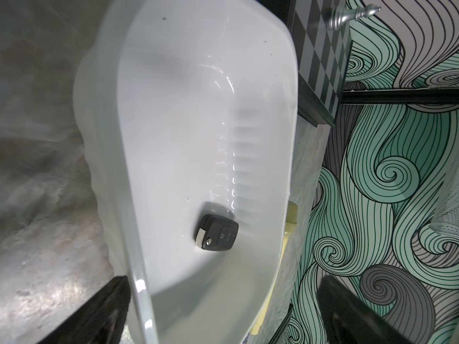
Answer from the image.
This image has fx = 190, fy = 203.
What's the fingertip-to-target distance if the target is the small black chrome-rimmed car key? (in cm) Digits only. 10.1
